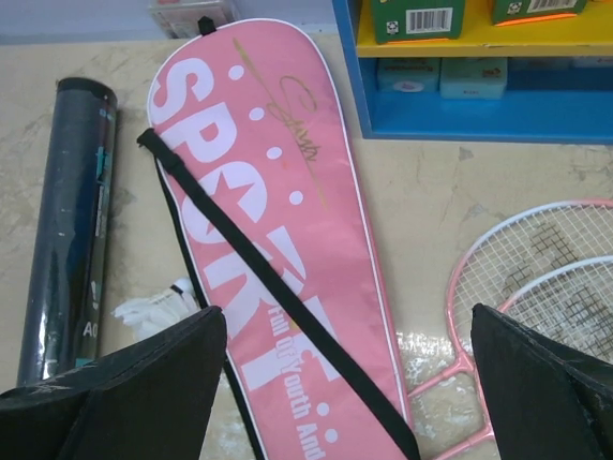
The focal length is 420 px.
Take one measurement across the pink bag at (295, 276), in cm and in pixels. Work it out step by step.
True span ~ 19.0 cm
Opposite edges: (202, 299), (375, 257)
Span in the image = sqrt((375 - 202)**2 + (299 - 257)**2) = 178 px
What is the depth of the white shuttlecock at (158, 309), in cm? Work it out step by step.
True span ~ 7.1 cm
Opposite edges: (124, 324), (192, 296)
Span in the image = sqrt((192 - 124)**2 + (324 - 296)**2) = 74 px
Distance = focal length * true span / span in the image = 420 * 7.1 / 74 = 40.3 cm
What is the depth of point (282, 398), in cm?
39.9
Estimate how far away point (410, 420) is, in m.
0.374
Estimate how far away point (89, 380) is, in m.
0.081
